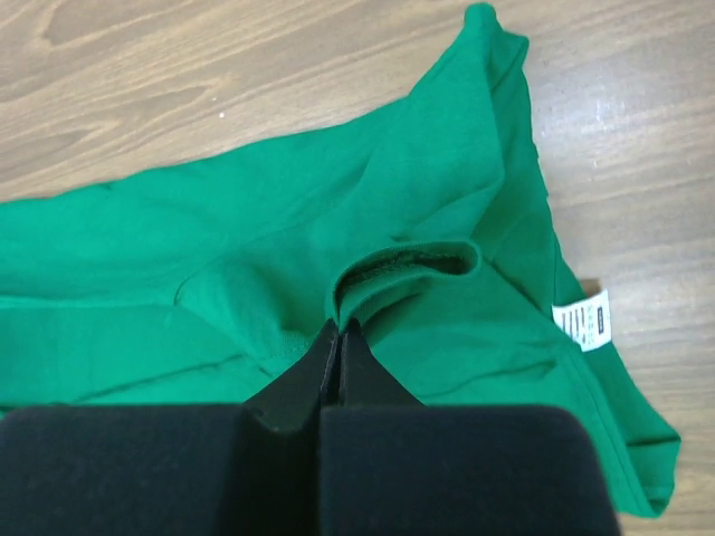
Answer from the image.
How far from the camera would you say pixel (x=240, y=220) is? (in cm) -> 28.8
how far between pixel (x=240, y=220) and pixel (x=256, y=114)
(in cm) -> 6.8
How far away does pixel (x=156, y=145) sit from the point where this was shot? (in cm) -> 29.9
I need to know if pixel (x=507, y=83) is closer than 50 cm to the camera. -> yep
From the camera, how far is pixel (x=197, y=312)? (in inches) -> 12.0
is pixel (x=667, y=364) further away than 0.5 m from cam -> nope
